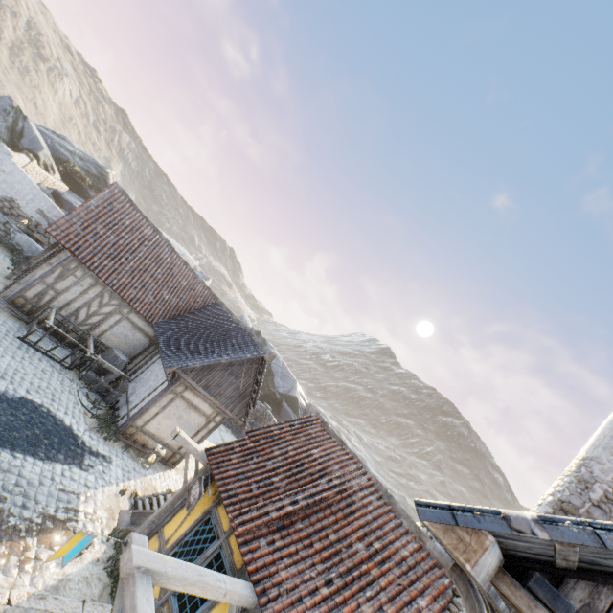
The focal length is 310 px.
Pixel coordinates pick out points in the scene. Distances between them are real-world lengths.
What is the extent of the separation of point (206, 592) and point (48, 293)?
12.4 metres

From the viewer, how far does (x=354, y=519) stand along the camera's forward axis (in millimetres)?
7094

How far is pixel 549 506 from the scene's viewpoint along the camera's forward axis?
238 inches

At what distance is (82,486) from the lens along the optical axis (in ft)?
26.8

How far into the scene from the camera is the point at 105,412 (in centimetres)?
1165

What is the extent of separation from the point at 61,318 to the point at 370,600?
14003 millimetres

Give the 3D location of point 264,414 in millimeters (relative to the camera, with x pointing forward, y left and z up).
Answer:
(26109, 3549, -9179)

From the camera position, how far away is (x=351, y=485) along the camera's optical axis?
7820 millimetres

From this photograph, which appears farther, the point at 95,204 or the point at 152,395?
the point at 95,204

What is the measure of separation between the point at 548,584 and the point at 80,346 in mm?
13814

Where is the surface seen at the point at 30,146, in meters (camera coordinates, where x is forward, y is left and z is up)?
(22.20, 20.02, 11.62)

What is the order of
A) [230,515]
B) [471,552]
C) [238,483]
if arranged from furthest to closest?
[238,483], [230,515], [471,552]

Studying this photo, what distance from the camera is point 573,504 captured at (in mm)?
5867

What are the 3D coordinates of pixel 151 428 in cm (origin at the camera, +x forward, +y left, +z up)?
(1162, 587, -463)

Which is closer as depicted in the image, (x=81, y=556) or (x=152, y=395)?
(x=81, y=556)

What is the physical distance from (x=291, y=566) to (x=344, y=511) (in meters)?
1.73

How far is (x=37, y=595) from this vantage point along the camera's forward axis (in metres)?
5.51

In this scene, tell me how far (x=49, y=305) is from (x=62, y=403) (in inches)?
178

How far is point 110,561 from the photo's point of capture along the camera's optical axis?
7203mm

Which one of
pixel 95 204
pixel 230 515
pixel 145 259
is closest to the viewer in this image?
pixel 230 515

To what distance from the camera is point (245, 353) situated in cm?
1242

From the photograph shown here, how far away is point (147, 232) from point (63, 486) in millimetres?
11309

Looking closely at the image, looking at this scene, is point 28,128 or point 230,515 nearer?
point 230,515
